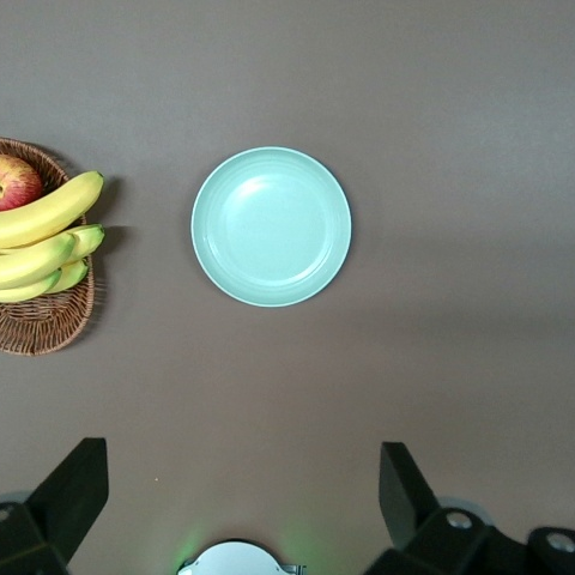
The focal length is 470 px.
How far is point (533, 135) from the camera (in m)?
0.56
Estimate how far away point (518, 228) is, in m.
0.59
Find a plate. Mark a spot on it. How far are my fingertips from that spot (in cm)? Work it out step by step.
Where the fingertips would meet: pixel (244, 468), depth ≈ 16.4 cm
Plate: pixel (271, 212), depth ≈ 59.3 cm
Forward = object depth - fingertip depth = 59.3 - 16.4 = 42.9 cm
Right of the fingertips ≈ 0.8 cm
Down from the fingertips ≈ -16.4 cm
Straight-line distance = sqrt(forward^2 + right^2 + down^2) = sqrt(42.9^2 + 0.8^2 + (-16.4)^2) = 45.9 cm
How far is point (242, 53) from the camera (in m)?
0.55
